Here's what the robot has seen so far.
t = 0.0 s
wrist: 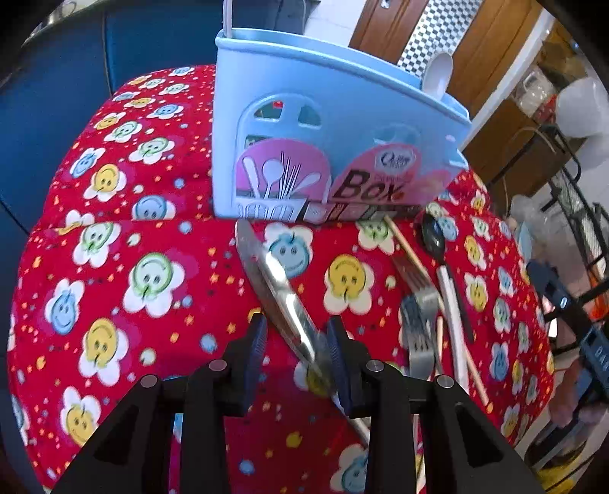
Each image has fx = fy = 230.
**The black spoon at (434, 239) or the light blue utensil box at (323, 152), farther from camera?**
The black spoon sits farther back.

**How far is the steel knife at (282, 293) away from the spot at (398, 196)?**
approx 0.109 m

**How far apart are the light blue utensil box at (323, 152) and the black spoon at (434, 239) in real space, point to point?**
Best guess: 0.126 m.

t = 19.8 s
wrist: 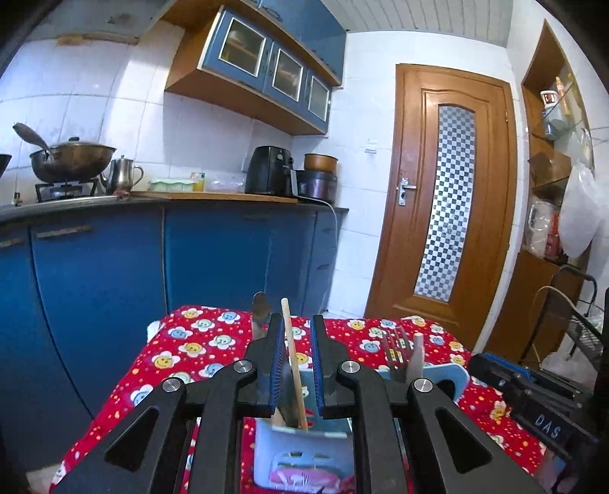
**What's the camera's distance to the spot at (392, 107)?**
Roughly 1.250 m from the viewpoint.

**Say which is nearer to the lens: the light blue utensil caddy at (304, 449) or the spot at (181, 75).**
That's the light blue utensil caddy at (304, 449).

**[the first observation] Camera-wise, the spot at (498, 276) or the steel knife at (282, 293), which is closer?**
That's the steel knife at (282, 293).

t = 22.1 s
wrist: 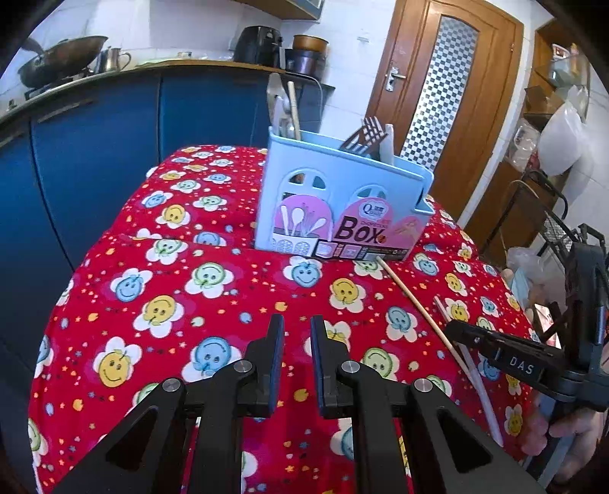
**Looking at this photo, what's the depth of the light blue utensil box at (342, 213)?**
I'd estimate 0.204 m.

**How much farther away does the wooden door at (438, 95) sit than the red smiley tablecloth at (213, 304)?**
Approximately 0.810 m.

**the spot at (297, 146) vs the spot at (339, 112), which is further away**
The farther one is the spot at (339, 112).

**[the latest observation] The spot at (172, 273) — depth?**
It's 0.185 m away.

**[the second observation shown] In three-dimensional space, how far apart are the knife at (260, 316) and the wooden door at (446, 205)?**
About 1.452 m apart.

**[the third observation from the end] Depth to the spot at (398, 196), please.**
I'd estimate 0.159 m.

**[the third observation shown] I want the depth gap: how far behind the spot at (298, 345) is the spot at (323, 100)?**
The spot at (323, 100) is farther by 1.153 m.

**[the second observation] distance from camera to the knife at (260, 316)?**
Maybe 0.157 m.

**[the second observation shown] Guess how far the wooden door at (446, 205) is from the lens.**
Maybe 1.211 m.

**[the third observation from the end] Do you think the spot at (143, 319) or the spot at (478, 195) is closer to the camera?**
The spot at (143, 319).

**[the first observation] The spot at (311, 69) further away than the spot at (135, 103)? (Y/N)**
N.

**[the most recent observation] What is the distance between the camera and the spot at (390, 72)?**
Estimated at 1.024 m.

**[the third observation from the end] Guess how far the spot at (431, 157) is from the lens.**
Approximately 0.123 m.

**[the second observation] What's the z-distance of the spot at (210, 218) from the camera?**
That's 0.680 m.

